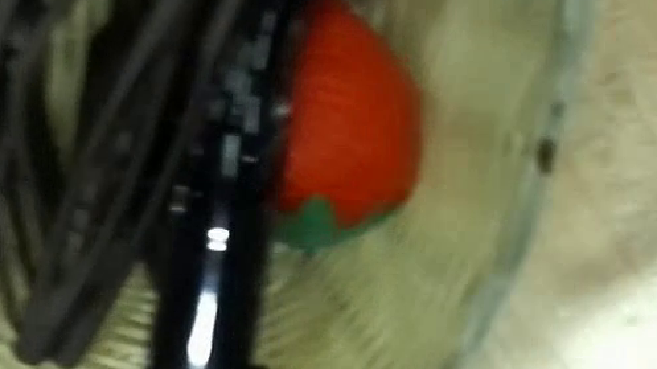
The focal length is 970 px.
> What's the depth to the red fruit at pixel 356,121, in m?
That's 0.184 metres.
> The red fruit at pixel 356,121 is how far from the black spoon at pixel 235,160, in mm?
I'd say 24 millimetres.
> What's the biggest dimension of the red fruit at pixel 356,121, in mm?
It's 42 millimetres long.
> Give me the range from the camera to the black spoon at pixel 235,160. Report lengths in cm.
Depth: 18.1 centimetres.
